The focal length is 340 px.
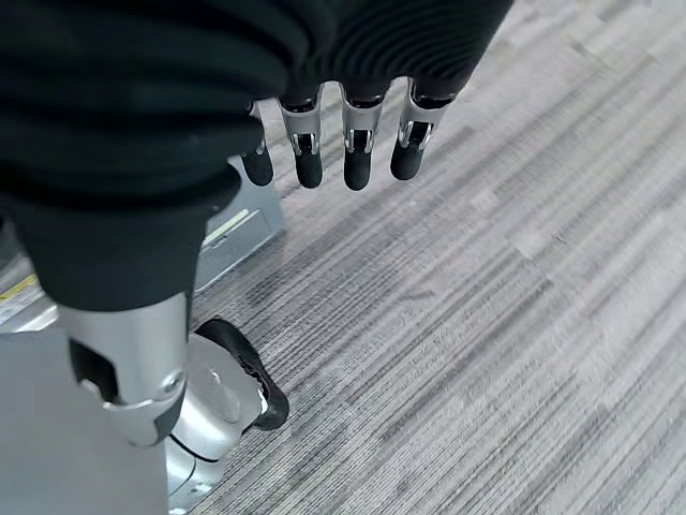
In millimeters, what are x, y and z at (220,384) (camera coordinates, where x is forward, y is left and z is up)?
(302, 95, -100)

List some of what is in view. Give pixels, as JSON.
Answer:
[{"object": "floor", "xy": [515, 323]}]

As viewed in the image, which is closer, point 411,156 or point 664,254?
point 411,156

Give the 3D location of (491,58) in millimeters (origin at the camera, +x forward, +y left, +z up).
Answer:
(801, -391, 510)

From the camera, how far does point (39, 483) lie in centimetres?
17.3

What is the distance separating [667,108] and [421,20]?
115.4cm

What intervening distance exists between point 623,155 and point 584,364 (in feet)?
1.60

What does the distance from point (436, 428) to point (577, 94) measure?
2.692 feet

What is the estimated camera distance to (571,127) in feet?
2.44

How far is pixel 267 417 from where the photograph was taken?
18.37 inches

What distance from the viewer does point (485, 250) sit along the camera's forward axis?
0.62 meters

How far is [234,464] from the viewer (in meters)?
0.48

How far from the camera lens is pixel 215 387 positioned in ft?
0.95

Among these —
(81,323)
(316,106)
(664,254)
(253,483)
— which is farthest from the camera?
(664,254)

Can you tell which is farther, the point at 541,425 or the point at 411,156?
the point at 541,425

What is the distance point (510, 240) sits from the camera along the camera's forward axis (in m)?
0.63

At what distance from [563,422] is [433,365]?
218 millimetres

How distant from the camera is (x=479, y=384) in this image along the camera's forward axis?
1.775ft
